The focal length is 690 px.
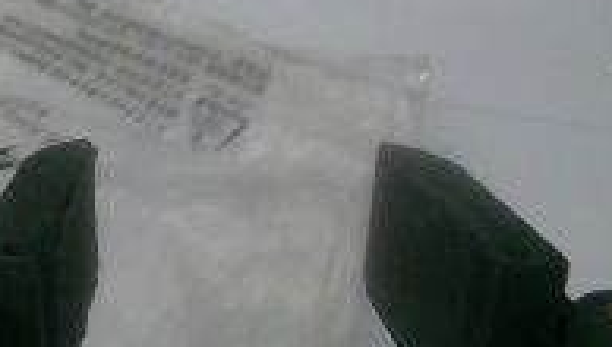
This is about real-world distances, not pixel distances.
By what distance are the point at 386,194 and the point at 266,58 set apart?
11.5 cm

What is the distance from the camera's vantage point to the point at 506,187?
18.5 centimetres

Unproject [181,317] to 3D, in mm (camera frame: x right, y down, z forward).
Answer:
(-29, 33, 154)

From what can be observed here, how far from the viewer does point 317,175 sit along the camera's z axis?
0.18 meters

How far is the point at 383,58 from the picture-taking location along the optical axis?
0.694 feet

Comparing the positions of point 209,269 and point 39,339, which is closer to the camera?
point 39,339

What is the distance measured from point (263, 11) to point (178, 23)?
2.8 centimetres

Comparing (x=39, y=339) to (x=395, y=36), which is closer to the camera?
(x=39, y=339)

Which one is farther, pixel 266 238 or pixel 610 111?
pixel 610 111

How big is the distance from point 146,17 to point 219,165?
6.3cm

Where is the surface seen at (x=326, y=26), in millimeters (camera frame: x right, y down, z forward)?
(5, -46, 218)

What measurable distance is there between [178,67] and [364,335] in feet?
0.31

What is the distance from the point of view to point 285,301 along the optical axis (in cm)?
15.8

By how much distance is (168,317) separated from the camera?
15.4 cm

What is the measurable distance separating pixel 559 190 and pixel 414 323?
0.348 feet

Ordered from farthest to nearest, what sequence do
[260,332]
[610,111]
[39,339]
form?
1. [610,111]
2. [260,332]
3. [39,339]

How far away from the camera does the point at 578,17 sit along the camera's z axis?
228 millimetres

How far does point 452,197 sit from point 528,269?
15 mm

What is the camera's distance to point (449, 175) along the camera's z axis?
0.318ft

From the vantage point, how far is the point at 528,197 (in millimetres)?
184

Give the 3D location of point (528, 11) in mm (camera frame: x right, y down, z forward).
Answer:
(67, -50, 229)

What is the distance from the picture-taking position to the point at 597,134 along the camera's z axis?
0.20 metres

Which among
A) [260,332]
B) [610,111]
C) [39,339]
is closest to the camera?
[39,339]
